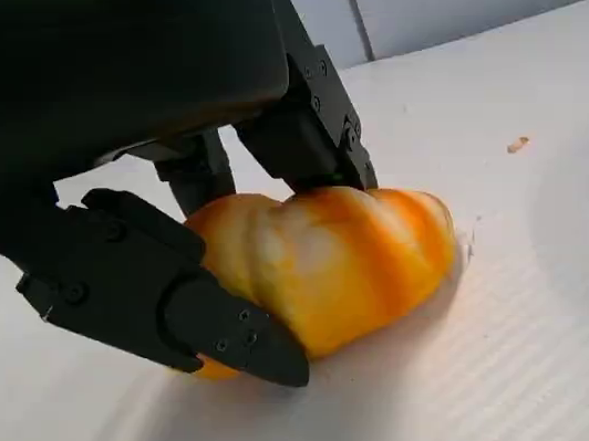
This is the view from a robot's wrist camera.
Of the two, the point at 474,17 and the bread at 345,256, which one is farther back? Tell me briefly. The point at 474,17, by depth.
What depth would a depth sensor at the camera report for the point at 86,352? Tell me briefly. 21.8cm, roughly.
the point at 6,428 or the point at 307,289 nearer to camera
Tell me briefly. the point at 307,289
